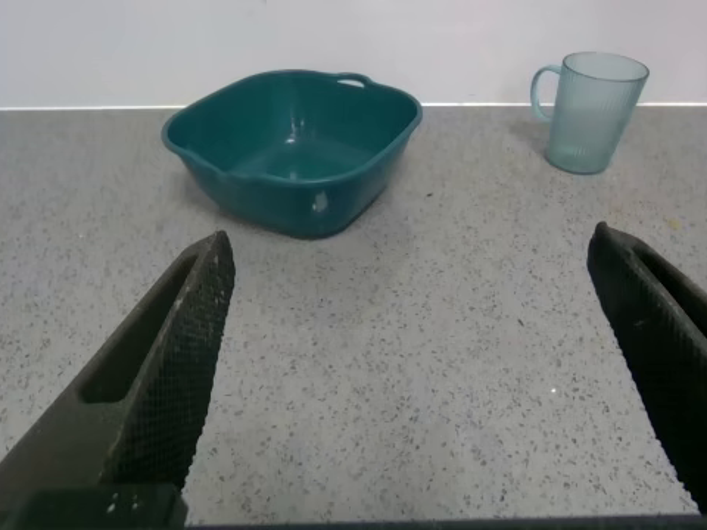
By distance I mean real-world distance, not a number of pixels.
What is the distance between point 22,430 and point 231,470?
0.456ft

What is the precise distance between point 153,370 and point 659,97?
2.518 feet

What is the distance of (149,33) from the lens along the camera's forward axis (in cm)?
61.1

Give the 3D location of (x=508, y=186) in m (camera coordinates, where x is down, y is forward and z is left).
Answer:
(-0.084, 0.500, -0.167)

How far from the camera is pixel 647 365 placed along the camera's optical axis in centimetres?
9.2

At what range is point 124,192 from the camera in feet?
1.666

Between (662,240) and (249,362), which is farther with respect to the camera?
(662,240)

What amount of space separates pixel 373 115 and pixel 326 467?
1.207 ft

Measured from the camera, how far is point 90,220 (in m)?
0.472

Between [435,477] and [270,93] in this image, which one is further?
[270,93]

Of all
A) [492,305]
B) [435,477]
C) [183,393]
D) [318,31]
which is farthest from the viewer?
[318,31]

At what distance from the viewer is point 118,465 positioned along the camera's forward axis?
6.8 cm

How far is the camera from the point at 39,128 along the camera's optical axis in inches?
24.48

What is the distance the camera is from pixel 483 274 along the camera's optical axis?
40.0cm

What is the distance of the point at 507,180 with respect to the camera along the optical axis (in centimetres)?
50.8

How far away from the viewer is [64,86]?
0.658m

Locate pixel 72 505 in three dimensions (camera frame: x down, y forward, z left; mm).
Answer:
(30, 60, 35)

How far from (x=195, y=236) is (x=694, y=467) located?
0.427 m

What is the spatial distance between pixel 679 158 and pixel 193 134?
54.4 cm

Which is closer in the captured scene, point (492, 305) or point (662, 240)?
point (492, 305)

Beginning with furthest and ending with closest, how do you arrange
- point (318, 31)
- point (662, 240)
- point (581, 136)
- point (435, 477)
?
point (318, 31) → point (581, 136) → point (662, 240) → point (435, 477)

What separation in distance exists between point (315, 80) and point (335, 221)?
205 millimetres

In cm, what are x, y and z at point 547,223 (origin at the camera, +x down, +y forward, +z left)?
(-4.1, 45.2, -18.8)
